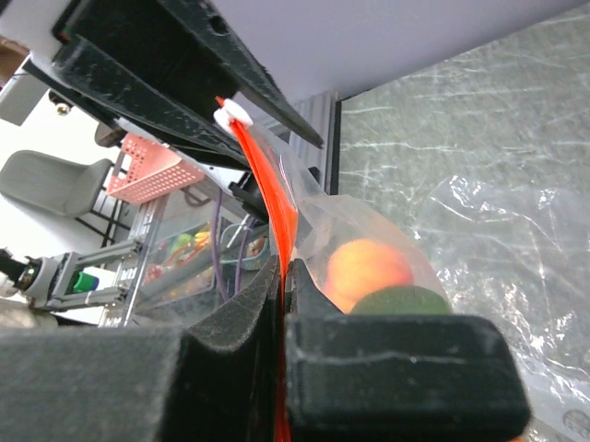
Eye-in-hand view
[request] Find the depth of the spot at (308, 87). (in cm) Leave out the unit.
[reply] 74.3
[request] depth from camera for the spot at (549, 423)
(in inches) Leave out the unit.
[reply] 13.2
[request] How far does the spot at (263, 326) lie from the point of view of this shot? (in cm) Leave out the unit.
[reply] 7.8
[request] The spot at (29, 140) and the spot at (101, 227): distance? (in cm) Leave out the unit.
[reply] 71.6
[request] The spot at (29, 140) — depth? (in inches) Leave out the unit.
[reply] 91.1
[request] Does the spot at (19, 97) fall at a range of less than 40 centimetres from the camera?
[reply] No
